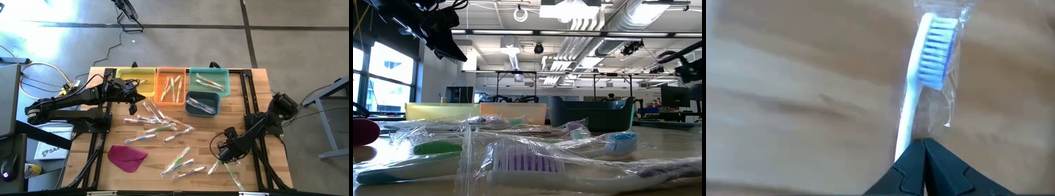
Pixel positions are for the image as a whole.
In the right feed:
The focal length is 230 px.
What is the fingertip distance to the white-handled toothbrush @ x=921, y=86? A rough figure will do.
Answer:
around 3 cm
